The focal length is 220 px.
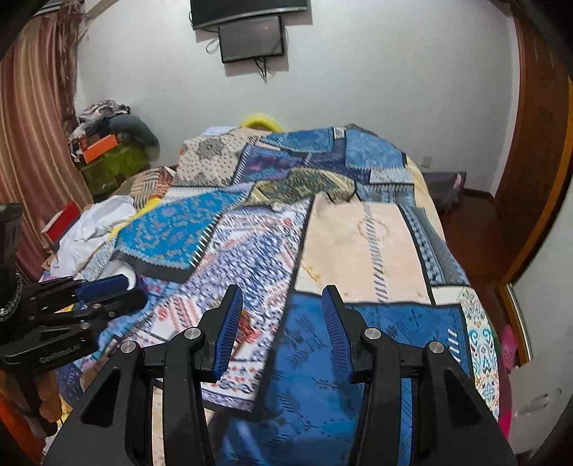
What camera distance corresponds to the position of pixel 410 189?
484 millimetres

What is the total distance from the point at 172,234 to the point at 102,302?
0.261 m

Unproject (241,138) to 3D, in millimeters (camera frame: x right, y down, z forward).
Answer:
(-131, -336, 697)

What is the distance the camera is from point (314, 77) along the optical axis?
1114 mm

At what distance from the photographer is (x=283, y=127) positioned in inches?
54.37

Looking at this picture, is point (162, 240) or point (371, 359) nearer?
point (371, 359)

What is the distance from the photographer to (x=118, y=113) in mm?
1152

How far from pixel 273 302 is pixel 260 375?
83mm

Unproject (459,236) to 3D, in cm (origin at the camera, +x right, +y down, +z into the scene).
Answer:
(117.8, -0.3, 109.7)

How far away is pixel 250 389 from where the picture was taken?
0.135 meters

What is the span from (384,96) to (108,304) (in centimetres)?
159.8

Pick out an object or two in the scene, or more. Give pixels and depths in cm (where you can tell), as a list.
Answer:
- screen (253,36)
- bed (362,244): 30.2 cm

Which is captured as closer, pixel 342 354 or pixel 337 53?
pixel 342 354

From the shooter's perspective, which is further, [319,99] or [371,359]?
[319,99]

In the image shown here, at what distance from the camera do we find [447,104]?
994 millimetres

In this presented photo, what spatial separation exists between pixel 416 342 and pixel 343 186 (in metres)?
0.392

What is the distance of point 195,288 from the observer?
0.763 ft

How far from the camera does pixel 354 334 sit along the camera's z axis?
0.077 meters
